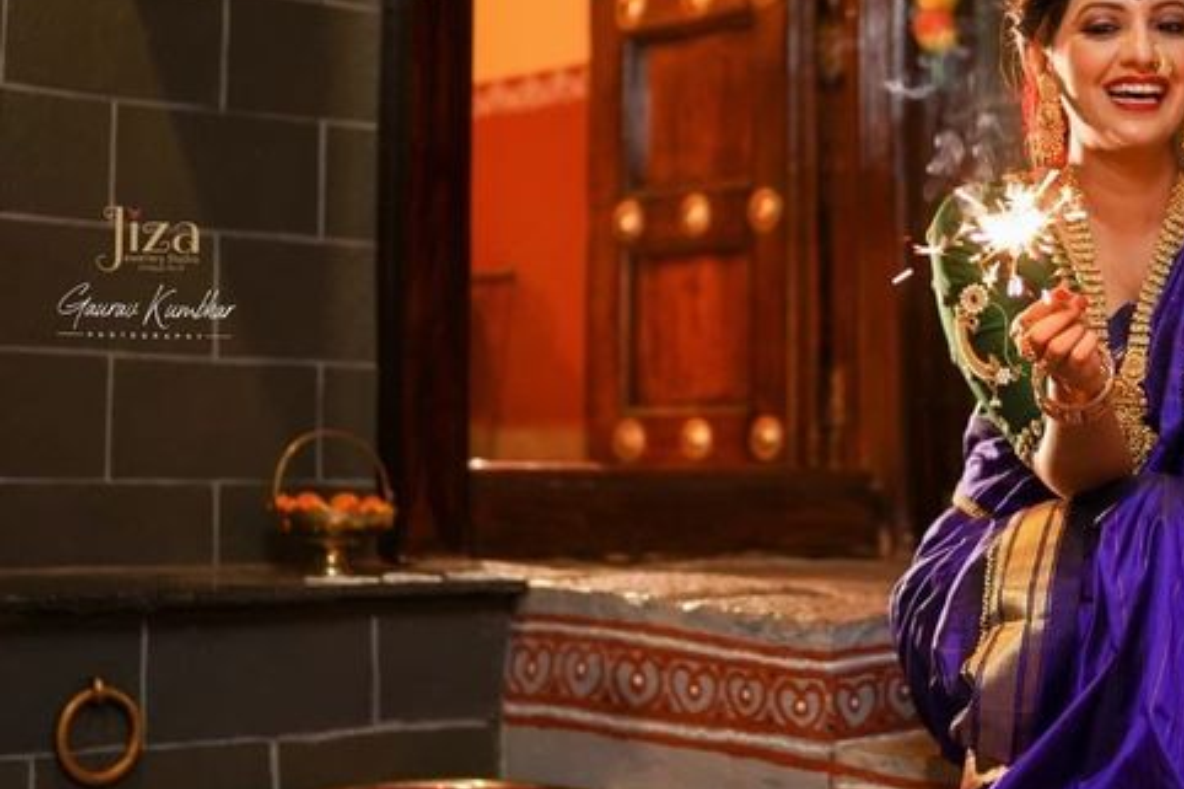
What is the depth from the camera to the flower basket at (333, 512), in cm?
373.4
